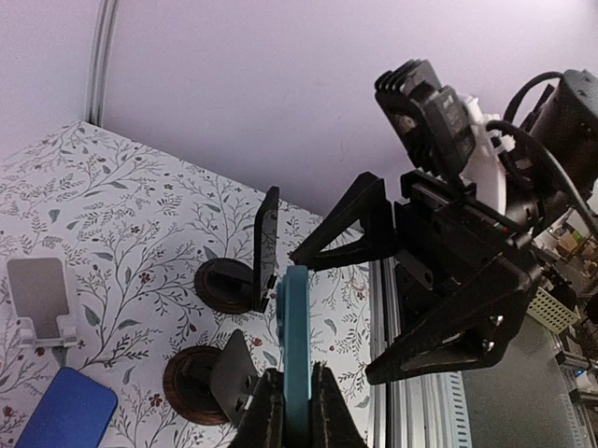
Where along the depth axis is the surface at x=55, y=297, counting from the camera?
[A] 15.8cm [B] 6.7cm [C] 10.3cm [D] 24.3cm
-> [D] 24.3cm
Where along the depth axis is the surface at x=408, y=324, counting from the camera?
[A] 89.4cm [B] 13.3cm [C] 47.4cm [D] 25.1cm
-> [C] 47.4cm
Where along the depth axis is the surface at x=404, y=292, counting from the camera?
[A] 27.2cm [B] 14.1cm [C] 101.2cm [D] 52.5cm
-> [D] 52.5cm
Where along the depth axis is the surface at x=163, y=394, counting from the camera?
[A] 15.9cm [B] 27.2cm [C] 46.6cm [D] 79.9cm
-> [B] 27.2cm
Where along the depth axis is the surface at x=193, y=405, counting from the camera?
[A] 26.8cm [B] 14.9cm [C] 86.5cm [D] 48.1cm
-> [A] 26.8cm
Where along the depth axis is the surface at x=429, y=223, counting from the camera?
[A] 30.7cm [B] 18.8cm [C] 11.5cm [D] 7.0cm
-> [B] 18.8cm
